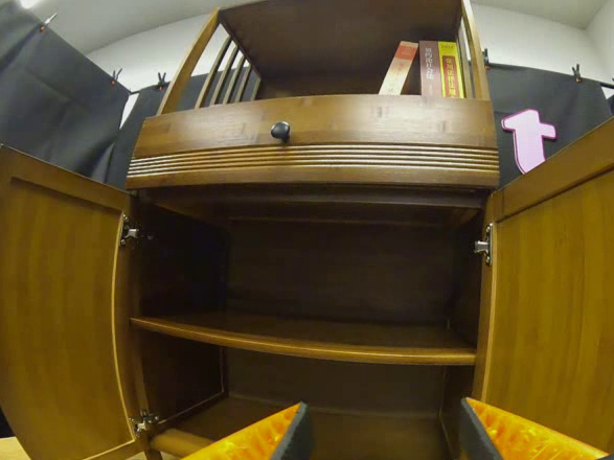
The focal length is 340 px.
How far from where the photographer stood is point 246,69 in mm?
938

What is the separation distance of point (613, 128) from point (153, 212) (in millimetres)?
665

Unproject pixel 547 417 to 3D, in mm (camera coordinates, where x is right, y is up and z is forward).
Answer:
(191, -180, 183)

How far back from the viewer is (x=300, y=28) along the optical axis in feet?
2.486

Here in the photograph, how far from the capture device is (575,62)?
1465mm

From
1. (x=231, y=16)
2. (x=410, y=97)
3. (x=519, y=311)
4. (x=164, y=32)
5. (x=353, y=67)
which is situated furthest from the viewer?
(x=164, y=32)

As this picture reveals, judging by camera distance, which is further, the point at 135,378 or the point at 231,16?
the point at 231,16

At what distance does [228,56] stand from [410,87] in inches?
20.46

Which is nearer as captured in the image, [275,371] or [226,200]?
[226,200]

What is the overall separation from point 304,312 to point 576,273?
697mm

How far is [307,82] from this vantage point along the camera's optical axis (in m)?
0.976

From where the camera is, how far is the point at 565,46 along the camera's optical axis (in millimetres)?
1515

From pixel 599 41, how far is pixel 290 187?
2707 mm

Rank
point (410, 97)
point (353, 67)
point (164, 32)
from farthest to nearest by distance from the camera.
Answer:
point (164, 32)
point (353, 67)
point (410, 97)

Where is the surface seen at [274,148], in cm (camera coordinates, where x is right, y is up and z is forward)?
(-4.9, 12.8, 45.8)

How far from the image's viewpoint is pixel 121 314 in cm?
50.6

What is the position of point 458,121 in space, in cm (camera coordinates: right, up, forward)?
(20.0, 17.3, 40.4)

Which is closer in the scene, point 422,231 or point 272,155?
point 272,155

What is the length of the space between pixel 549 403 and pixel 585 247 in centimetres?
15.4

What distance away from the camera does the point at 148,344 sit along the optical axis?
1.841ft

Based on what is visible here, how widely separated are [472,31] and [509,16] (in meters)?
2.199

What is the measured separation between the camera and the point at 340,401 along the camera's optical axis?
0.792 metres

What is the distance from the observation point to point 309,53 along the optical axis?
0.872 m
